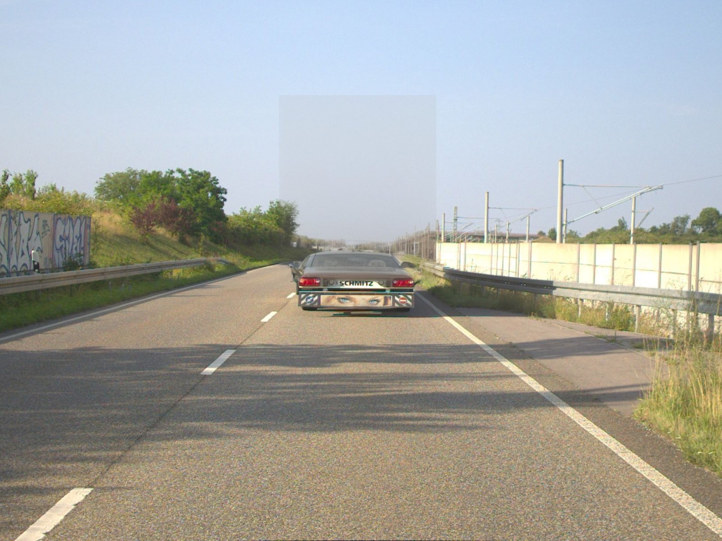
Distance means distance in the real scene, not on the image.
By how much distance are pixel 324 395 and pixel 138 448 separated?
4.04m

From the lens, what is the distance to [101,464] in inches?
401

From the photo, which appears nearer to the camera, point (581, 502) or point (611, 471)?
point (581, 502)

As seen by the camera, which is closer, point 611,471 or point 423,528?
point 423,528

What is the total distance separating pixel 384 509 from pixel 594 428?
3944mm

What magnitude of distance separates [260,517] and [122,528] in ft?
2.47

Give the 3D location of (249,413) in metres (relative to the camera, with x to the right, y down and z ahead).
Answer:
(-0.95, 1.21, 13.20)

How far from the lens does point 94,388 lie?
15.3m

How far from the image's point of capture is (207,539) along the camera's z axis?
308 inches

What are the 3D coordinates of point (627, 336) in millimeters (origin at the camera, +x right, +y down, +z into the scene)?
(3764, 930, 21865)

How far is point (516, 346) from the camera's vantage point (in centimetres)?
2130

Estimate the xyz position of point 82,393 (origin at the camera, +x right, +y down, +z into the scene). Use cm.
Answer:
(-264, 116, 1469)

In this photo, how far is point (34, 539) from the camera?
773 cm

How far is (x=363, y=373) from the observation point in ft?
55.8

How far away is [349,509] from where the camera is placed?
28.3ft

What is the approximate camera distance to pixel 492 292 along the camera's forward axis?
121 ft

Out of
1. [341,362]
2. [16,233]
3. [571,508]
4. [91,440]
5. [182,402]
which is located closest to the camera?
[571,508]

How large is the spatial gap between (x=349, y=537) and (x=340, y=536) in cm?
5

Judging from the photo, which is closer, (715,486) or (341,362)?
(715,486)

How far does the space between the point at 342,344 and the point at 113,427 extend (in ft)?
31.6

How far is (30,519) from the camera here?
8147mm

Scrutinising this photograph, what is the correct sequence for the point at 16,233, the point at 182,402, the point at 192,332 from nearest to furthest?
the point at 182,402
the point at 192,332
the point at 16,233

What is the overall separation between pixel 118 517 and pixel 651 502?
10.0ft
